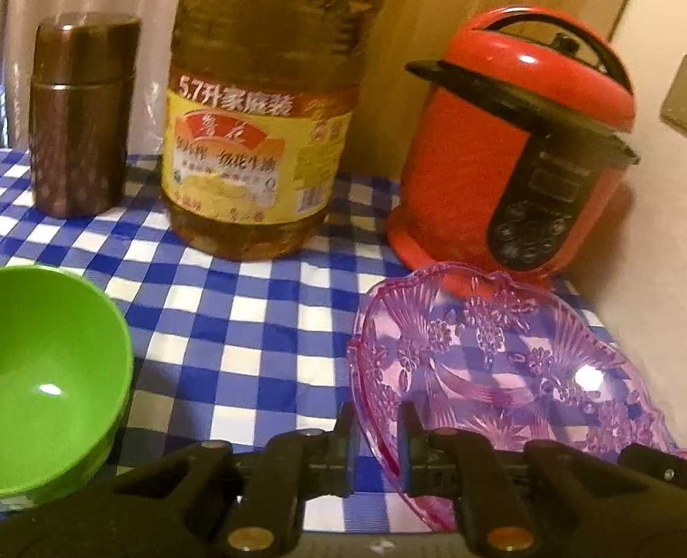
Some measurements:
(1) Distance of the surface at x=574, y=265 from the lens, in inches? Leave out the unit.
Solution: 21.4
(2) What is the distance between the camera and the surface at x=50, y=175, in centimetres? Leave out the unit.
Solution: 36.9
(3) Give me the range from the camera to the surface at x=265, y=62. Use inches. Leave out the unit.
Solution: 11.6
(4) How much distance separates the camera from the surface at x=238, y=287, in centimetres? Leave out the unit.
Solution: 37.9
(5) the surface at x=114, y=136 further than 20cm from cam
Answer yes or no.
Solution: yes
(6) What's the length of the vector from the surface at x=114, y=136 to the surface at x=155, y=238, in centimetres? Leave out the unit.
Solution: 11.6
